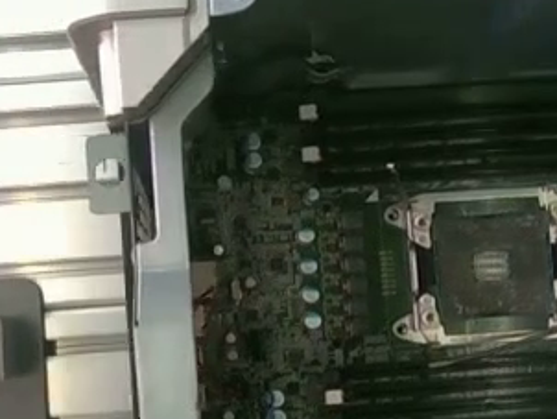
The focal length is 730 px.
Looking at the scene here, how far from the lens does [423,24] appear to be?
0.295 metres

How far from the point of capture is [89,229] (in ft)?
1.215

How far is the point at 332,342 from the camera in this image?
1.170 ft

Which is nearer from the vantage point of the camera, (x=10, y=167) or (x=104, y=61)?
(x=104, y=61)

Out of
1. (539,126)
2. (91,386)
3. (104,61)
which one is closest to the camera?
(104,61)

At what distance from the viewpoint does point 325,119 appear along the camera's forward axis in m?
0.370

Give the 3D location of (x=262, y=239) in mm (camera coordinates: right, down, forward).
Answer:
(-8, 15, 360)

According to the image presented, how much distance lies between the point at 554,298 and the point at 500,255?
3.4 cm

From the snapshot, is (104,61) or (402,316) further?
(402,316)

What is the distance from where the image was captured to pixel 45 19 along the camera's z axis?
1.261 feet

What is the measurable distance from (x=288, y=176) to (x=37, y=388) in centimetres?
16.4

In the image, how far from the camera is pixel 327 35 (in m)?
0.298

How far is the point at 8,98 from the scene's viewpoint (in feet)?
1.234

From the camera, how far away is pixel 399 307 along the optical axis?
1.188ft

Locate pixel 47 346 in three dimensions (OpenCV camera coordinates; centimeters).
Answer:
(-11.8, 6.9, 35.9)

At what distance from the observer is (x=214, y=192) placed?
0.362 m

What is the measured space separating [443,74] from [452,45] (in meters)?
0.045

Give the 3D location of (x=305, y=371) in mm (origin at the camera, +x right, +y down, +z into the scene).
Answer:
(13, 79, 353)

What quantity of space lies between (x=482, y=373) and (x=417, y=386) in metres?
0.033

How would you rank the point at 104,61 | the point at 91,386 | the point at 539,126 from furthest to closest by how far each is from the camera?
1. the point at 539,126
2. the point at 91,386
3. the point at 104,61

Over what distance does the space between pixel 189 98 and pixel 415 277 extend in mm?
175

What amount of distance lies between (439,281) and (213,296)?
0.367 ft
